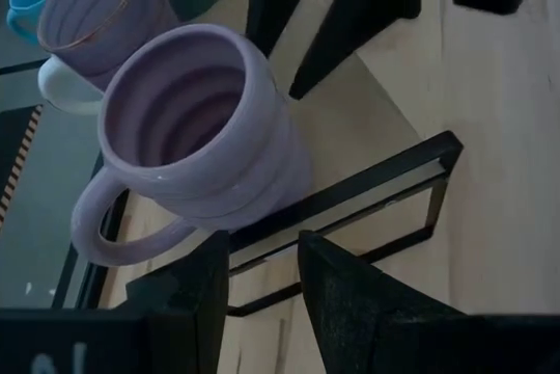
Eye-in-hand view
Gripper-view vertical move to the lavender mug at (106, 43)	Up.
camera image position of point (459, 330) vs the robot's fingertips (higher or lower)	Lower.
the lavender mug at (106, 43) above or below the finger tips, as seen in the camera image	Above.
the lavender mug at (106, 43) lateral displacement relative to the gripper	9.0 cm left.
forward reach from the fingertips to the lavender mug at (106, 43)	12.1 cm.
